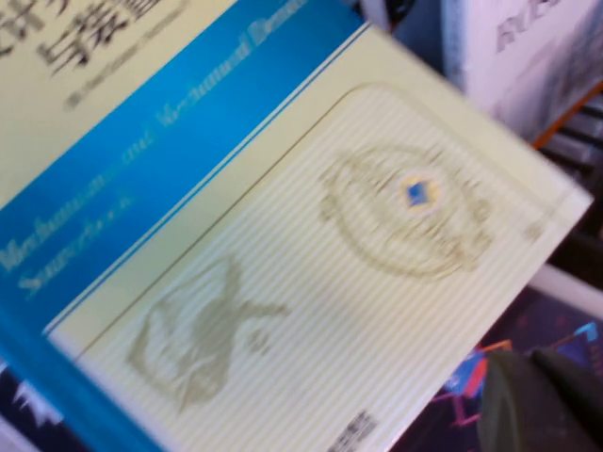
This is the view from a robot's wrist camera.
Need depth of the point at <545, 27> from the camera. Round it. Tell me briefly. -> The estimated depth of the point at <545, 27> from the camera is 30 cm.
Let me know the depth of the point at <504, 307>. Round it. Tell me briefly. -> In camera coordinates, the point at <504, 307> has a depth of 22 cm.
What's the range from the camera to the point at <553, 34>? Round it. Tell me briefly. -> From where the picture was taken, the point at <553, 34> is about 31 cm away.
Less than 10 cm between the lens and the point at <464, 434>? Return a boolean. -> False
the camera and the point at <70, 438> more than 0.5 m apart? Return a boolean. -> False
